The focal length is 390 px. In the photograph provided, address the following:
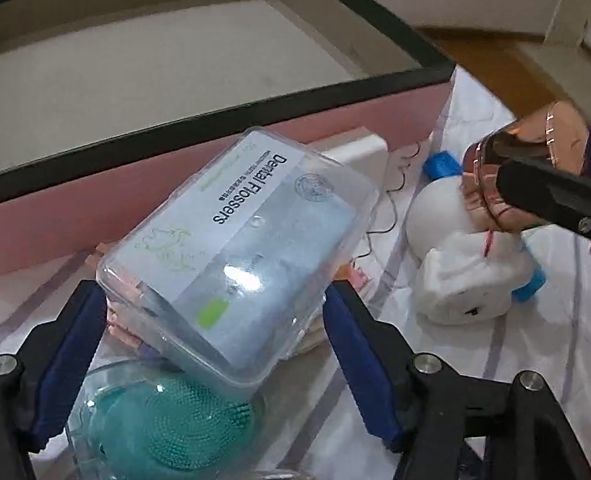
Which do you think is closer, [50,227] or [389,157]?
[50,227]

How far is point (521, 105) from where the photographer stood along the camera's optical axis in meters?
1.716

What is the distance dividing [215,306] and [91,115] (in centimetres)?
17.0

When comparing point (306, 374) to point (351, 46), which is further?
point (351, 46)

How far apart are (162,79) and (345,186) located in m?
0.164

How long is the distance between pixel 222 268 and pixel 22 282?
108 mm

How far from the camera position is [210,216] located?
0.121m

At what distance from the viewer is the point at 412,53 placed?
216 millimetres

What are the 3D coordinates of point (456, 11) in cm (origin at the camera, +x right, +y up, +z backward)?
(98.5, 121.2, -179.2)

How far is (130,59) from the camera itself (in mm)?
240

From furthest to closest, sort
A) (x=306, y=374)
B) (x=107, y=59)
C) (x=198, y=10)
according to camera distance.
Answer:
1. (x=198, y=10)
2. (x=107, y=59)
3. (x=306, y=374)

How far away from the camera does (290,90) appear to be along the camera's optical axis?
9.67 inches

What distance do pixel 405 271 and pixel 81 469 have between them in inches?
6.55

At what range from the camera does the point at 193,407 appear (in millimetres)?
119

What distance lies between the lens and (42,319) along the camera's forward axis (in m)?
0.141

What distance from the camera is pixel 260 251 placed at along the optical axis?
4.65 inches

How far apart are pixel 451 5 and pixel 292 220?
2219 millimetres

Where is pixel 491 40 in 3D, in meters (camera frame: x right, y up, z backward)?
(1.379, 1.219, -2.110)

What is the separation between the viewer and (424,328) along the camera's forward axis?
176 mm

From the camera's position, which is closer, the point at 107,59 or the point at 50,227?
the point at 50,227

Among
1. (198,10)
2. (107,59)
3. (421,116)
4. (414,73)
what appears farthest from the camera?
(198,10)

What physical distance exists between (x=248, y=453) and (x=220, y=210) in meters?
0.094

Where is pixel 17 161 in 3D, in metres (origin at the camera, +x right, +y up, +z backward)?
(-0.155, 0.041, -0.175)
